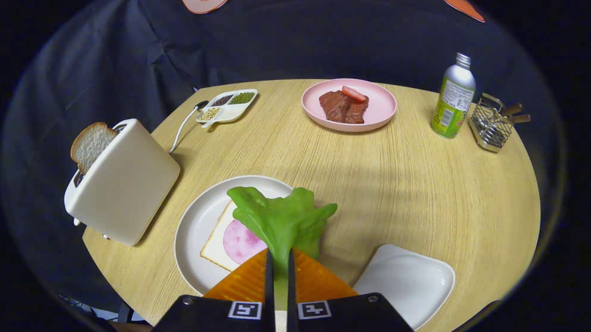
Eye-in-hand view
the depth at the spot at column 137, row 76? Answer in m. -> Looks like 0.62 m.
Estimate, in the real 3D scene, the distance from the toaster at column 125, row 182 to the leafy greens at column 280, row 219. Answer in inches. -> Best guess: 10 in.
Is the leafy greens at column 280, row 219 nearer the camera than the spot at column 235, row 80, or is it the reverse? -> The leafy greens at column 280, row 219.
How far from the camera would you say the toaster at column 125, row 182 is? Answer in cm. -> That's 22 cm.
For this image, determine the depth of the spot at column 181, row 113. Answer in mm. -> It's 562 mm away.
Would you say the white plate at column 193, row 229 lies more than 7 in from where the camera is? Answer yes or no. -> yes
